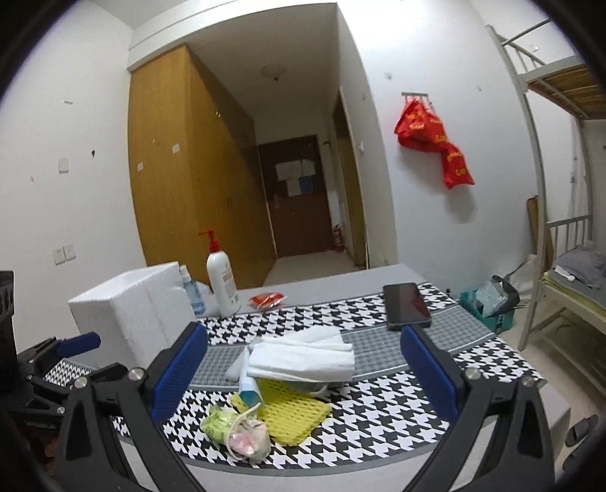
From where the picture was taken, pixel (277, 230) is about four hundred one centimetres away.
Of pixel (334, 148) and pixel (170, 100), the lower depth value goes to pixel (170, 100).
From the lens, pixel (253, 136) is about three hundred forty-six centimetres away.
